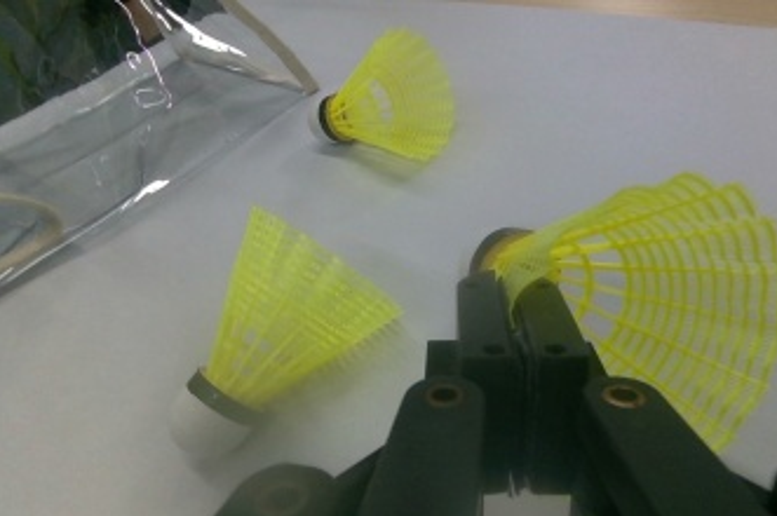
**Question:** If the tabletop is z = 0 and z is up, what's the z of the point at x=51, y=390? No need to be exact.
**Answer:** 0 millimetres

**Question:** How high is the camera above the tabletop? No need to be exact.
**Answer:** 150 millimetres

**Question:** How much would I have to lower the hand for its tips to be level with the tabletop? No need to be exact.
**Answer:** 61 millimetres

